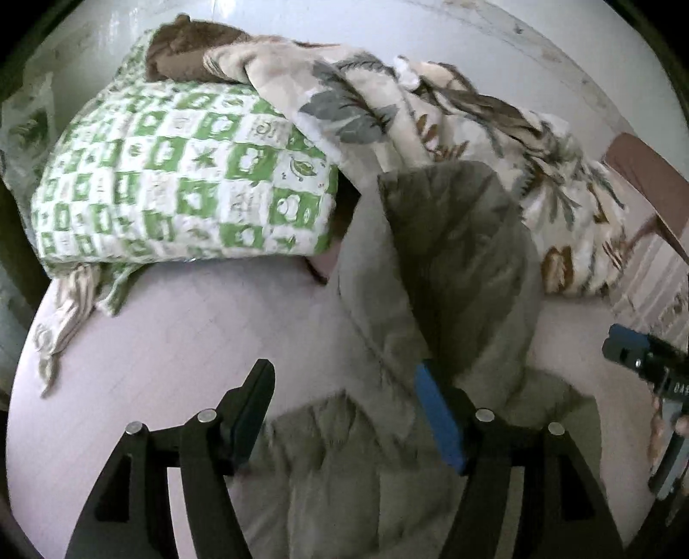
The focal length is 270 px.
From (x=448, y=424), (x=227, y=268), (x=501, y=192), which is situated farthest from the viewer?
(x=227, y=268)

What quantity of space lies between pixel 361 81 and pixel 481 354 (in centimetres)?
39.4

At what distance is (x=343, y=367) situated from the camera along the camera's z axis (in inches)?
8.70

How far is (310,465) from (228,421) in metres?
0.173

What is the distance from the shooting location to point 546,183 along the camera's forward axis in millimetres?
355

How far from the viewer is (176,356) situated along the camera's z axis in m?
0.269

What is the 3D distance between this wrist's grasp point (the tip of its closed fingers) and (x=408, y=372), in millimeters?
115

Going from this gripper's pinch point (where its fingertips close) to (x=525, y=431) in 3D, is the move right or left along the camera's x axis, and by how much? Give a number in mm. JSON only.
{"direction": "right", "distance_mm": 61}

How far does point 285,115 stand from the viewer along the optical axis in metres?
0.214

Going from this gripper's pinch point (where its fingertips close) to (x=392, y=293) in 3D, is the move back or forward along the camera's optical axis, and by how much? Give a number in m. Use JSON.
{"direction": "forward", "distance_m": 0.075}

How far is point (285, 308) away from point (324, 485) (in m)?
0.224

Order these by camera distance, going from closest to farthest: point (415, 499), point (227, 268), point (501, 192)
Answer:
point (415, 499)
point (501, 192)
point (227, 268)

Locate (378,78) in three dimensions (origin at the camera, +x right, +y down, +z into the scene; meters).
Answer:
(0.052, -0.322, 0.293)

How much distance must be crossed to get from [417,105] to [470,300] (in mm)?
287

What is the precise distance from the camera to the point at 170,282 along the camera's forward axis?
0.323 metres

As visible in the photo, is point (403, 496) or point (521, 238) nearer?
point (403, 496)

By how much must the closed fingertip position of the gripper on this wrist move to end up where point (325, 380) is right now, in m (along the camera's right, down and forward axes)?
(-0.019, 0.062, 0.157)

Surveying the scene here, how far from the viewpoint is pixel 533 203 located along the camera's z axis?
351mm

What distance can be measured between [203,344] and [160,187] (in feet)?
0.616

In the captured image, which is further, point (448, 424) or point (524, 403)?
point (524, 403)

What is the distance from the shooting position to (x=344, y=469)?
0.200 m

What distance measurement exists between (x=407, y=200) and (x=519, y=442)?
0.712 ft

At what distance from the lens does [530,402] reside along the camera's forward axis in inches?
10.65

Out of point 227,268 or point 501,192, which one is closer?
point 501,192

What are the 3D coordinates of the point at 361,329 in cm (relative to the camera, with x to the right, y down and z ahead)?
(1.5, 2.7, 20.9)

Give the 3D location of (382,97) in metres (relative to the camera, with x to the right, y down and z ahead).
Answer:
(0.054, -0.269, 0.285)

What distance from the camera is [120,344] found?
0.255 metres
